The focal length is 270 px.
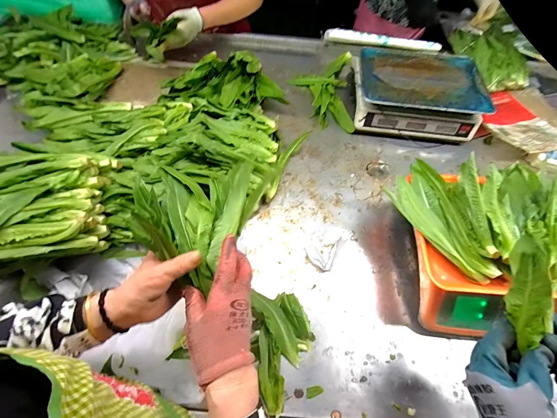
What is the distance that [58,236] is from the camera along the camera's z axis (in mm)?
448

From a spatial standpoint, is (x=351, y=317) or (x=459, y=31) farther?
(x=459, y=31)

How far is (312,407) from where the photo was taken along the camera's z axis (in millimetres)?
453

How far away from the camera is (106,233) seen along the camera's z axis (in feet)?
1.72

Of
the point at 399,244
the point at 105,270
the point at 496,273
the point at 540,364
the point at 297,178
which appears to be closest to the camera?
the point at 540,364

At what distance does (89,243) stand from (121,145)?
0.26m

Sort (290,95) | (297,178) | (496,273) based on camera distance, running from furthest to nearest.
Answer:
(290,95) → (297,178) → (496,273)

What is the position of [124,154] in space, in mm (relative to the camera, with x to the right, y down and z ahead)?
(-362, -128, 642)

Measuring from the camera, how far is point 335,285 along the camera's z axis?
0.55 m

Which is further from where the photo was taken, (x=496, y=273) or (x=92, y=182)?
(x=92, y=182)

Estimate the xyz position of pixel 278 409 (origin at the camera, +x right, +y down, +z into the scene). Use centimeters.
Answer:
(0.0, 32.1, 43.8)

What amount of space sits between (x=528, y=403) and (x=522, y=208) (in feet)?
0.95

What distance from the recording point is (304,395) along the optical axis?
18.08 inches

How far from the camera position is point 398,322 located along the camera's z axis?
52.3 centimetres

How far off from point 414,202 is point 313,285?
0.25 meters

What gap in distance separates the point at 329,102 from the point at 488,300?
0.61 m

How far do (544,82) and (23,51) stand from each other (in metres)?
1.58

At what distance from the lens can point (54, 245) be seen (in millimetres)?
447

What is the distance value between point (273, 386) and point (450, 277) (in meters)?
0.34

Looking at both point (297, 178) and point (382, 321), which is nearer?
point (382, 321)

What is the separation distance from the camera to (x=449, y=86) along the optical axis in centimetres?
72.8

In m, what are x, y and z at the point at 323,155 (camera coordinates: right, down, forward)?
(0.117, -0.141, 0.720)

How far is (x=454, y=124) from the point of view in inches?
27.57
